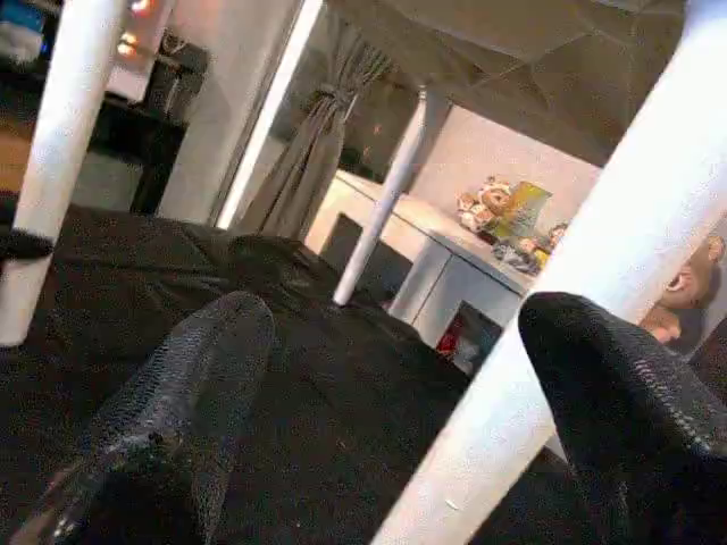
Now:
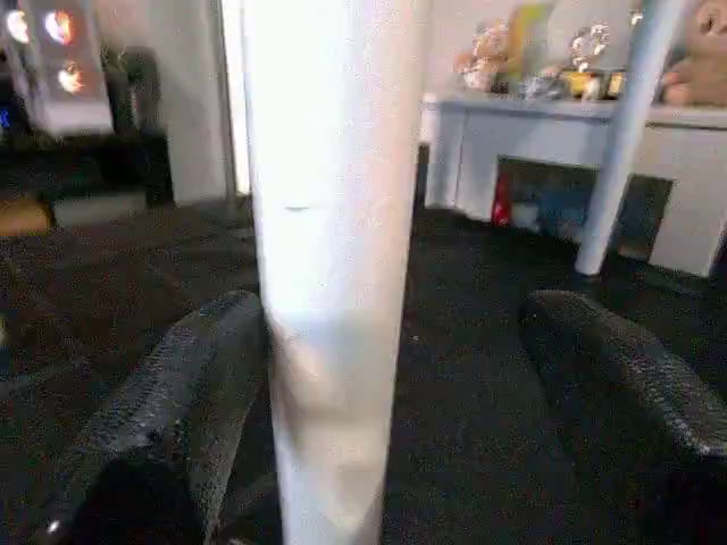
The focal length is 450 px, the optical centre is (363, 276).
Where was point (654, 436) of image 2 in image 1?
on the gripper
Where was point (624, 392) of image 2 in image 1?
on the gripper
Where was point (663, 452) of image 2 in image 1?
on the gripper
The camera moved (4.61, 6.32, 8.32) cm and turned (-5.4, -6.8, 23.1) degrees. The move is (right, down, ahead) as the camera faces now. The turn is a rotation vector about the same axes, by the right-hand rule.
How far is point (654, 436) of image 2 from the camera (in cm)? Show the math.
Same point in image 1: it moves with the camera, so can't triangulate
Depth ≈ 7.0 cm
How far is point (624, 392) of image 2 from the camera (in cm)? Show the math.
Same point in image 1: it moves with the camera, so can't triangulate
Depth ≈ 7.8 cm
